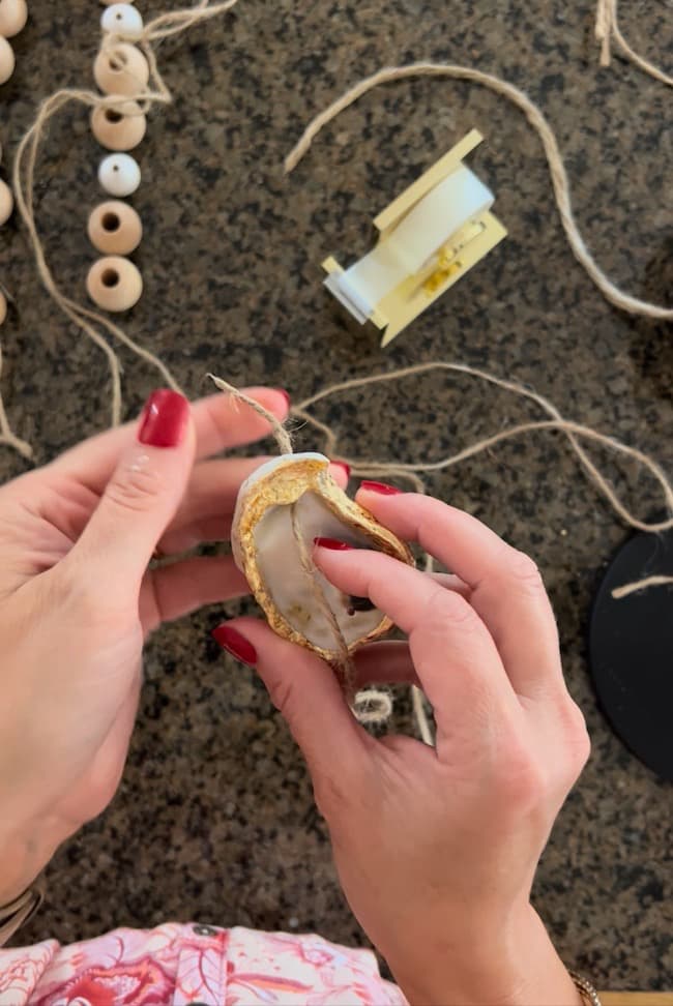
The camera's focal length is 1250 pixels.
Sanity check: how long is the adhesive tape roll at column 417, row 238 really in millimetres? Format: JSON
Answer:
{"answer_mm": 70}
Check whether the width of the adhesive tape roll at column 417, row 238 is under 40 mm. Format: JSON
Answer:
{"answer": true}
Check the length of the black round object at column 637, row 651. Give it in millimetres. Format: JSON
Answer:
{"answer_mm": 92}
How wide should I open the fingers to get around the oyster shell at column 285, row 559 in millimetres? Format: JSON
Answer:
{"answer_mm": 49}
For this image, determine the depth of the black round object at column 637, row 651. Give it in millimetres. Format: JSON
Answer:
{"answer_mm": 510}
